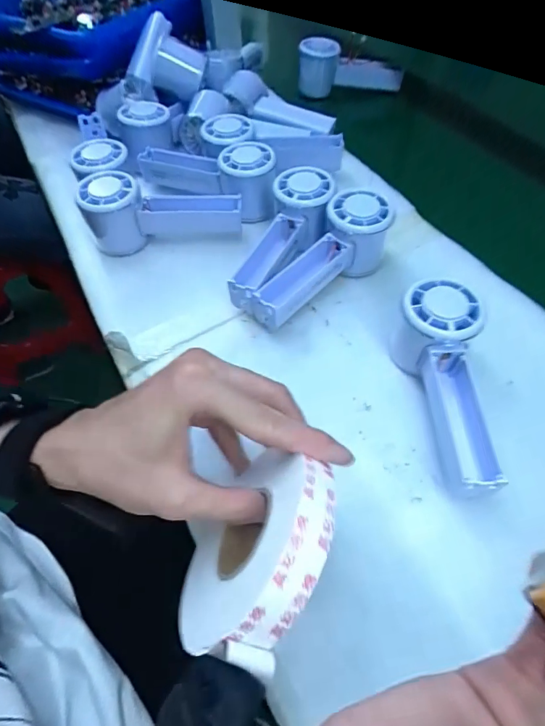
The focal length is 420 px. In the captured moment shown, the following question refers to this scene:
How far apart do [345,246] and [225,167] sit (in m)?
0.151

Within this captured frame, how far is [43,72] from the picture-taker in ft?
1.858

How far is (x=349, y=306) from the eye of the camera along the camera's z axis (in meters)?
0.376

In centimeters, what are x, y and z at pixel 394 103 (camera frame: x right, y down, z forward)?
(20.7, -44.0, 70.6)

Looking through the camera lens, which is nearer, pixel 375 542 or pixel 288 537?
pixel 288 537

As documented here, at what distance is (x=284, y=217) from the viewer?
0.380m

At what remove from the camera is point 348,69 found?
0.619m

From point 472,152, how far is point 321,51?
437 millimetres

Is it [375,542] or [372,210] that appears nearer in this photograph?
[375,542]

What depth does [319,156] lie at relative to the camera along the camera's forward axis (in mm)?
462

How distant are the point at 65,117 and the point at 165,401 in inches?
21.50

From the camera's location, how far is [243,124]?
1.422 ft

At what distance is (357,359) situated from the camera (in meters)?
0.342

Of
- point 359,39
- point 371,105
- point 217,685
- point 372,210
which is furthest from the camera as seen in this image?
point 371,105

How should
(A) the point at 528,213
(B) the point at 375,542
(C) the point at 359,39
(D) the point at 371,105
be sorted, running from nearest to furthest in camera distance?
1. (B) the point at 375,542
2. (C) the point at 359,39
3. (D) the point at 371,105
4. (A) the point at 528,213

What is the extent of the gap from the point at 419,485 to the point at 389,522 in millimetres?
33

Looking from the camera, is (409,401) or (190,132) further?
(190,132)

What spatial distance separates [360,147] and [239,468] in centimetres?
76.5

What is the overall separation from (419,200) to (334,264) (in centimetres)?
71.1

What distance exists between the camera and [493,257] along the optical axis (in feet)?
3.373

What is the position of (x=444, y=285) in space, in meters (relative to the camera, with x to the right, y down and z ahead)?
(0.125, -0.056, 0.302)

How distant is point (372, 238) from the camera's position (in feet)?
1.174

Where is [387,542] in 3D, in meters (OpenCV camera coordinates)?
(0.073, 0.114, 0.265)
